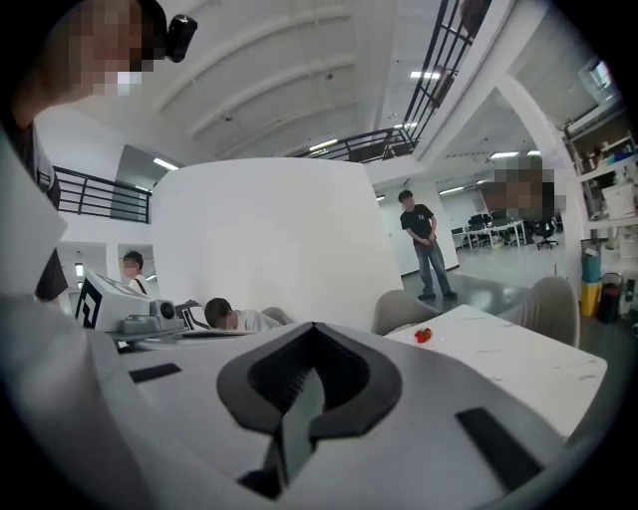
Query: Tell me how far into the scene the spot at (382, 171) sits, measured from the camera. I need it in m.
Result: Maybe 2.797 metres.
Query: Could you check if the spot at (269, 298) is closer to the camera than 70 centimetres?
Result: no
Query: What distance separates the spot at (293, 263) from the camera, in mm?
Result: Looks like 1564 millimetres.
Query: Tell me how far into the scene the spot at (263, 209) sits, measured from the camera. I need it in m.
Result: Roughly 1.628 metres.
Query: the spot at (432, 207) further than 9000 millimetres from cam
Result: no
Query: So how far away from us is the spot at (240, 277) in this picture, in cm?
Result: Looks like 169.9 centimetres.
